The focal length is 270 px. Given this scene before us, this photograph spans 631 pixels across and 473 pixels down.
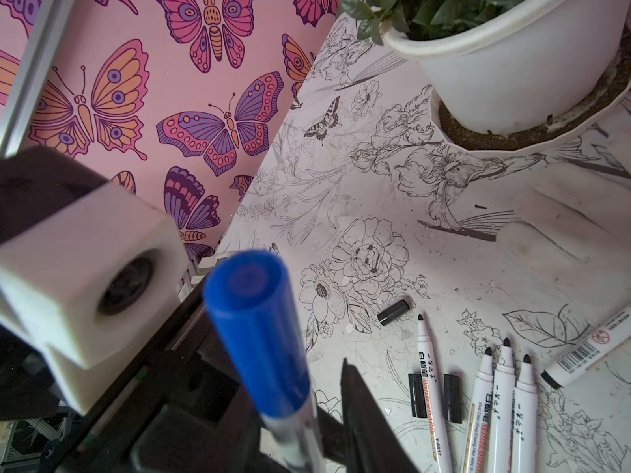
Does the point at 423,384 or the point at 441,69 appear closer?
the point at 441,69

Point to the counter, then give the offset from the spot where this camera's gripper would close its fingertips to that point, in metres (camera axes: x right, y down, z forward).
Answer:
(461, 253), offset (0.153, -0.033, 0.184)

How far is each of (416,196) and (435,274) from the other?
90 millimetres

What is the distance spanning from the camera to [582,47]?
7.78 inches

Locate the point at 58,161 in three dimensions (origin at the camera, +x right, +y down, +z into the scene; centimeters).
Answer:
(-6.8, -1.8, 6.5)

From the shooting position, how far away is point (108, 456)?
85 millimetres

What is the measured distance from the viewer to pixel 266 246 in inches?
19.69

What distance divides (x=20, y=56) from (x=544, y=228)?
0.711 meters

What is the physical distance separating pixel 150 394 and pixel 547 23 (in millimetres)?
280

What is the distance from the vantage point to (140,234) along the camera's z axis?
6.0cm

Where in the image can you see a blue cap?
(255, 327)

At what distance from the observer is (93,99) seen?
0.448 metres

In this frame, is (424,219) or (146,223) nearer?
(146,223)

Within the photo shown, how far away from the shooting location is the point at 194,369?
10.7cm

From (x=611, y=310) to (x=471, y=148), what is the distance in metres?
0.170

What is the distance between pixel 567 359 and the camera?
0.203 m

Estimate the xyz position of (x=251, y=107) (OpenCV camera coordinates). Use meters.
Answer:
(-0.150, -0.278, 0.602)

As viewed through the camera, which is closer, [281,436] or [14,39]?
[281,436]

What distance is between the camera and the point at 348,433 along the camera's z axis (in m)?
0.082
